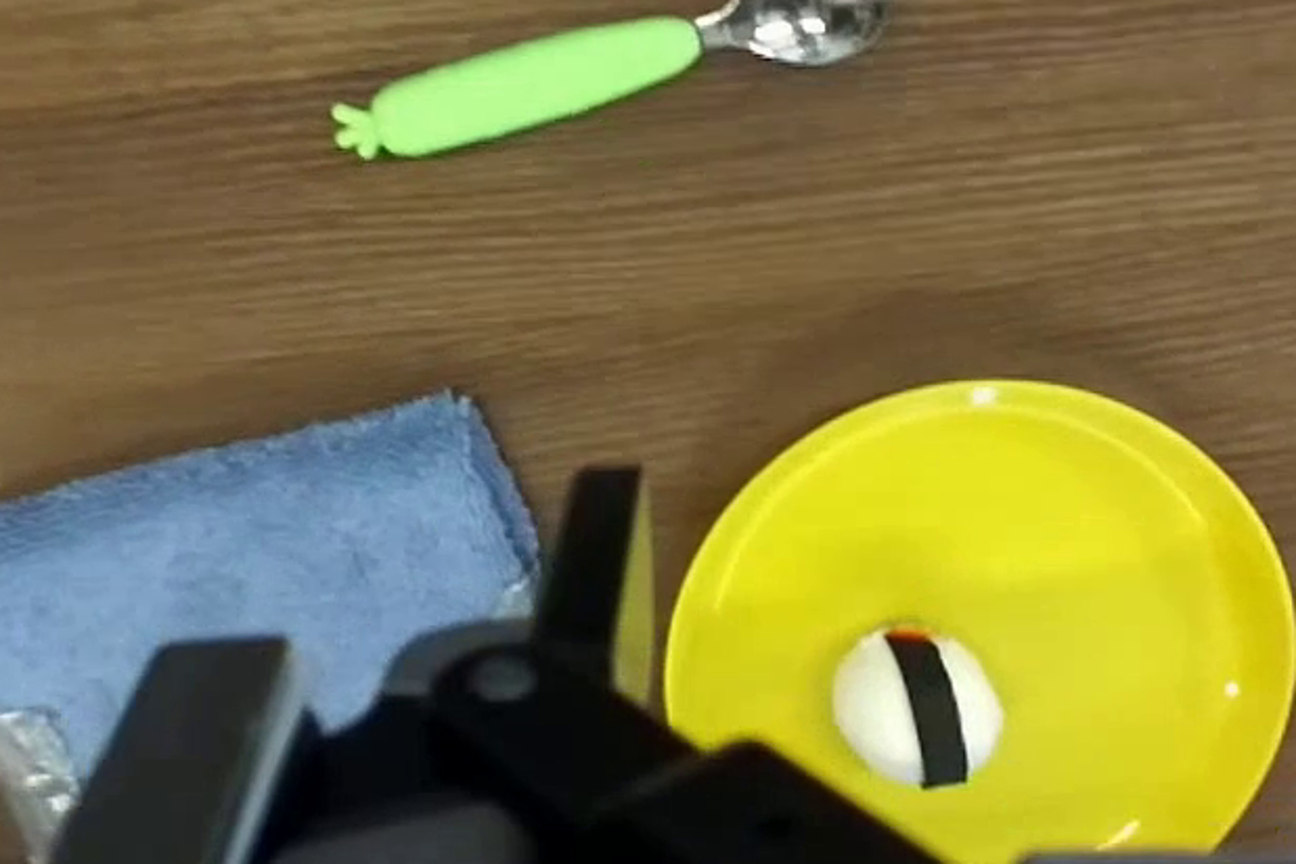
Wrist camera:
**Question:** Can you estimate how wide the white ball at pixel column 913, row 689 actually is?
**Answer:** It measures about 4.9 centimetres.

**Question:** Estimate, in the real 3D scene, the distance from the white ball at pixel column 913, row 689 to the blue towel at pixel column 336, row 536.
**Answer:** ~17.1 centimetres

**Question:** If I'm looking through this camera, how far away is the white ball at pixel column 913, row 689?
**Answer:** Approximately 45.4 centimetres.

